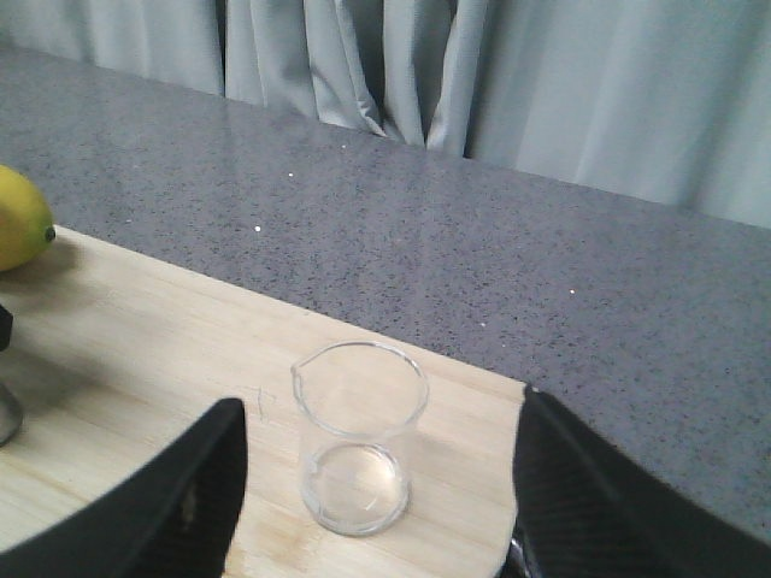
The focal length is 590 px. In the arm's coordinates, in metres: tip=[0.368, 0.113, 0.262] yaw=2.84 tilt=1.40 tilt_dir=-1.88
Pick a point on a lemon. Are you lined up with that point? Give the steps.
Lemon: pixel (28, 234)
Spot straight below the gripper: below the picture
Offset right in the picture ≈ -0.192 m
Offset up in the picture ≈ 0.213 m
Picture right, in the arm's axes = (cos(yaw), sin(yaw)) = (cos(2.84), sin(2.84)) = (-0.955, 0.297)
Picture up, in the arm's axes = (-sin(yaw), cos(yaw)) = (-0.297, -0.955)
Move = offset right · picture right + offset up · picture up = -0.192 · (-0.955, 0.297) + 0.213 · (-0.297, -0.955) = (0.120, -0.260) m
New position = tip + move = (0.368, 0.113) + (0.120, -0.260) = (0.488, -0.147) m
Distance to move = √(0.120² + (-0.260)²) = 0.286 m
Lined up (within 0.02 m)? 0.286 ≥ 0.02, so no
